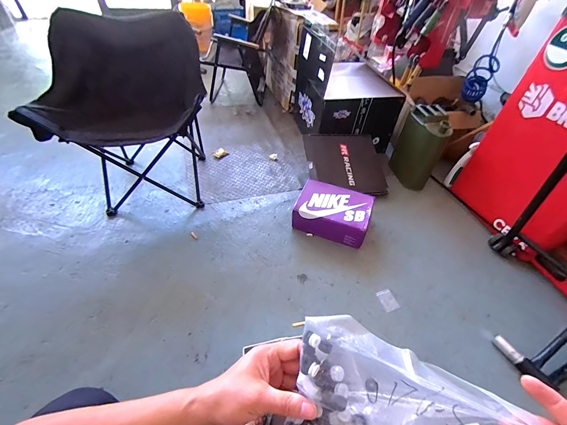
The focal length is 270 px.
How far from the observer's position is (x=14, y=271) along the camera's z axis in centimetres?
105.3

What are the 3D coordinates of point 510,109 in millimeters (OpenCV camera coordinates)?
(919, -415, 1104)

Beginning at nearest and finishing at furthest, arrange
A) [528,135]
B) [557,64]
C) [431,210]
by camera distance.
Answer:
1. [557,64]
2. [528,135]
3. [431,210]

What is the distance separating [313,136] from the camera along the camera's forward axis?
1.420 m

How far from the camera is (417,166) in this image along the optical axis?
54.55 inches

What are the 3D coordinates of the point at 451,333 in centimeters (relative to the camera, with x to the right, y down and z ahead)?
(57.9, 41.9, 91.3)

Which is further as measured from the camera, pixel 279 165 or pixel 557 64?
pixel 279 165

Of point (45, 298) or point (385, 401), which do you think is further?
point (45, 298)

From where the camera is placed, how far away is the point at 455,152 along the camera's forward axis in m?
1.502

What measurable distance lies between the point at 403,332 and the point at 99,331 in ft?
3.288

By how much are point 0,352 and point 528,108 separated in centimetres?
201.4

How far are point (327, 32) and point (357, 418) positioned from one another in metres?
1.903

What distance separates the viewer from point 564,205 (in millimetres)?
967

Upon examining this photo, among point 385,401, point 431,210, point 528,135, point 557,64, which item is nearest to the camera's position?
point 385,401

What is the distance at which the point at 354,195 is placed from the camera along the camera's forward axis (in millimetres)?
1234

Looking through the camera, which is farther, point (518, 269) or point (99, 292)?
point (518, 269)

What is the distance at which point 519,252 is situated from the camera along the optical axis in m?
1.139

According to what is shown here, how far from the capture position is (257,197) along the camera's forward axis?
1.357 metres

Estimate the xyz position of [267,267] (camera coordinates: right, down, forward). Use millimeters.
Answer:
(-60, 216, 1070)

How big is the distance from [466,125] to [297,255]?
3.886 feet

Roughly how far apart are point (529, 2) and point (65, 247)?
215.7 cm

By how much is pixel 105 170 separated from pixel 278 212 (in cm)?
79.6

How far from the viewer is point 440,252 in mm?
1116
